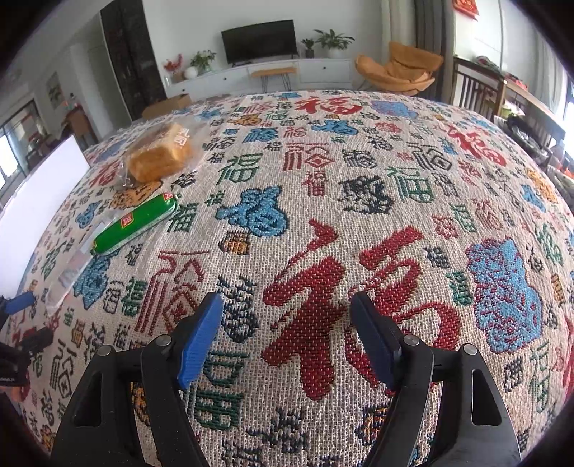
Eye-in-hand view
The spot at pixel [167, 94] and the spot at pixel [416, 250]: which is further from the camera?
The spot at pixel [167, 94] lies farther out.
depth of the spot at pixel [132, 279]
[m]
It's 0.145 m away.
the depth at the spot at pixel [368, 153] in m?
It's about 0.218 m away.
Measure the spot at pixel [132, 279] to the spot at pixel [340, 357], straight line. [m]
I get 0.160 m.
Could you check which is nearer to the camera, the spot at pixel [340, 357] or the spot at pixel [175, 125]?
the spot at pixel [340, 357]
